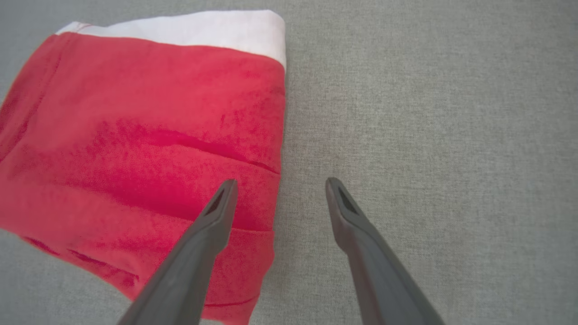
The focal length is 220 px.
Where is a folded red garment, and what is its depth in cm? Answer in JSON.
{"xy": [144, 135], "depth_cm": 12.4}
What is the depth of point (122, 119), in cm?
12.3
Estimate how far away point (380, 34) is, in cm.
15.8
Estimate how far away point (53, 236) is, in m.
0.119
